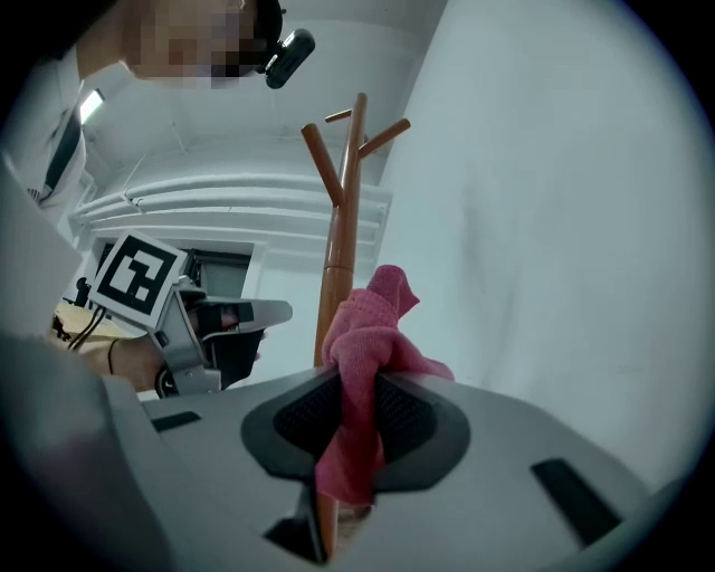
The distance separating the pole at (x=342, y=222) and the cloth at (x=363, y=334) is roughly 0.122 metres.
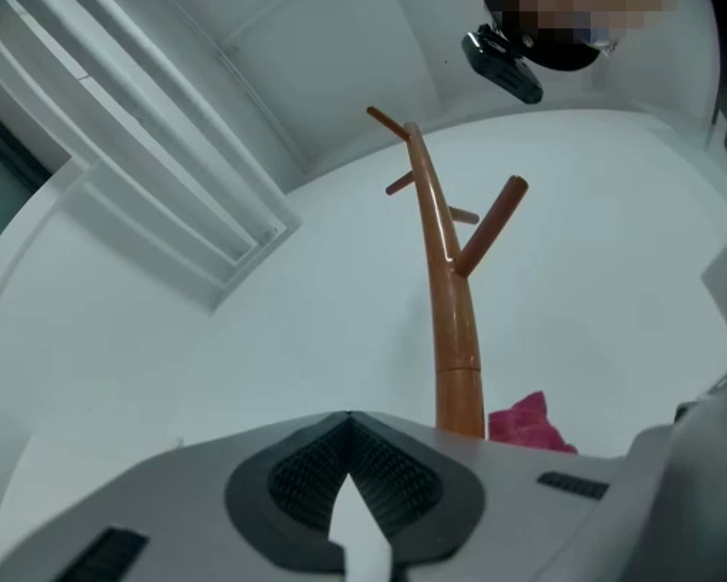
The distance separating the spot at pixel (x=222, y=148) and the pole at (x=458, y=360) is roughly 0.969 metres.
